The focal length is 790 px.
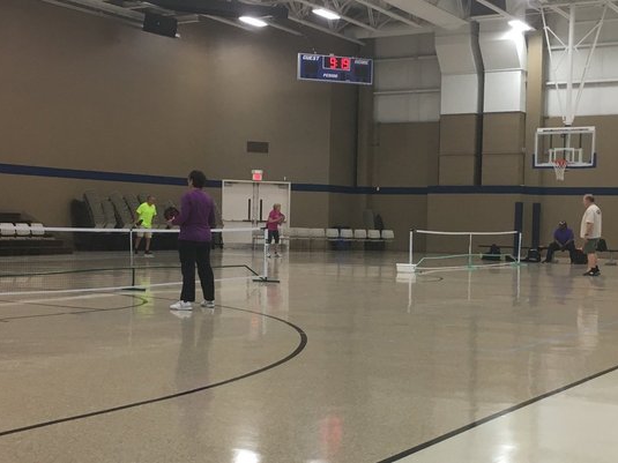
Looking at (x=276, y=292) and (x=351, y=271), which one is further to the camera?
(x=351, y=271)

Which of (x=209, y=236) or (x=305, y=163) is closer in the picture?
(x=209, y=236)

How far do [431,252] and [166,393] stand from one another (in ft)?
79.2

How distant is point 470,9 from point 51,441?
23.8 meters

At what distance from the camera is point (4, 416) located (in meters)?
4.21

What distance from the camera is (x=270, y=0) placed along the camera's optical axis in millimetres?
24854

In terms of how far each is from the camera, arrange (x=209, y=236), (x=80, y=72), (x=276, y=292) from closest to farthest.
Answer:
(x=209, y=236) < (x=276, y=292) < (x=80, y=72)

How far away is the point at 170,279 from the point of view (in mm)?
13451

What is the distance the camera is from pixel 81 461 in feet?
11.3

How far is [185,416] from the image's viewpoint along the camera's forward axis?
4.25 m

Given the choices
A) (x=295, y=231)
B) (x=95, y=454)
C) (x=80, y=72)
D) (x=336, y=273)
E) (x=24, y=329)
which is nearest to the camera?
(x=95, y=454)

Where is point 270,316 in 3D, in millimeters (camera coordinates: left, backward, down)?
(411, -8608, 926)

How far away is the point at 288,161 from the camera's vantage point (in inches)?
1100

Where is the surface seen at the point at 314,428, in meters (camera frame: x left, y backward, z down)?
(-0.03, -4.05, 1.01)

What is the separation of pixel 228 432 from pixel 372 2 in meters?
22.8

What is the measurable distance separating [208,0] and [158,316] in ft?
47.9

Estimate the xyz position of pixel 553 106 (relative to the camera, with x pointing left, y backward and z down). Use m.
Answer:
(-8.23, -26.44, -4.19)

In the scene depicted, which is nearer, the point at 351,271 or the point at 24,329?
the point at 24,329

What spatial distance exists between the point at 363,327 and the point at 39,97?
16.9 m

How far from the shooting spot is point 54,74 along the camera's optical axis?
73.2 ft

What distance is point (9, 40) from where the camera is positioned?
21270 millimetres

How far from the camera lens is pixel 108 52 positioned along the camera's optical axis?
23418 millimetres

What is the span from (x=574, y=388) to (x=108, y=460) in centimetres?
304
